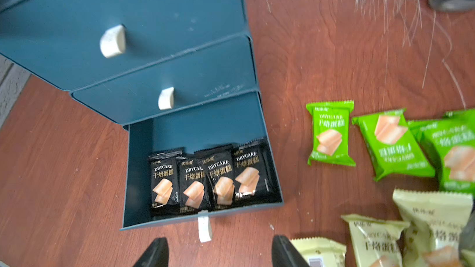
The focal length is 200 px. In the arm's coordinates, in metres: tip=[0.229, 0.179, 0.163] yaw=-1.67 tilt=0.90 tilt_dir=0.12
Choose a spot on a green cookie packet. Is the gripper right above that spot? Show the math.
Green cookie packet: pixel (330, 113)
Where the gripper would land: (259, 238)
Error right in the image ≈ 0.099 m
Error up in the image ≈ 0.133 m
Image right, in the arm's axes = (cos(yaw), sin(yaw)) = (cos(-1.67), sin(-1.67)) = (-0.099, -0.995)
Image up, in the arm's axes = (-sin(yaw), cos(yaw)) = (0.995, -0.099)
Move = error right × image right + error up × image up = 0.099 × (-0.099, -0.995) + 0.133 × (0.995, -0.099) = (0.123, -0.112) m
Goal = tip + move = (0.229, 0.179) + (0.123, -0.112) = (0.352, 0.067) m
Distance to move = √(0.123² + (-0.112)²) = 0.166 m
Lined up (within 0.02 m)? 0.166 ≥ 0.02, so no
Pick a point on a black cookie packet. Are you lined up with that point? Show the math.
Black cookie packet: pixel (216, 157)
Where the gripper would land: (259, 238)
Error right in the image ≈ -0.047 m
Error up in the image ≈ 0.089 m
Image right, in the arm's axes = (cos(yaw), sin(yaw)) = (cos(-1.67), sin(-1.67)) = (-0.099, -0.995)
Image up, in the arm's axes = (-sin(yaw), cos(yaw)) = (0.995, -0.099)
Move = error right × image right + error up × image up = -0.047 × (-0.099, -0.995) + 0.089 × (0.995, -0.099) = (0.093, 0.038) m
Goal = tip + move = (0.229, 0.179) + (0.093, 0.038) = (0.322, 0.217) m
Distance to move = √(0.093² + 0.038²) = 0.100 m
Lined up (within 0.02 m)? 0.100 ≥ 0.02, so no
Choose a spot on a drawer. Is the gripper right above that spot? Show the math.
Drawer: pixel (210, 74)
Where the gripper would land: (259, 238)
Error right in the image ≈ -0.026 m
Error up in the image ≈ 0.140 m
Image right, in the arm's axes = (cos(yaw), sin(yaw)) = (cos(-1.67), sin(-1.67)) = (-0.099, -0.995)
Image up, in the arm's axes = (-sin(yaw), cos(yaw)) = (0.995, -0.099)
Move = error right × image right + error up × image up = -0.026 × (-0.099, -0.995) + 0.140 × (0.995, -0.099) = (0.142, 0.012) m
Goal = tip + move = (0.229, 0.179) + (0.142, 0.012) = (0.371, 0.191) m
Distance to move = √(0.142² + 0.012²) = 0.143 m
Lined up (within 0.02 m)? 0.143 ≥ 0.02, so no
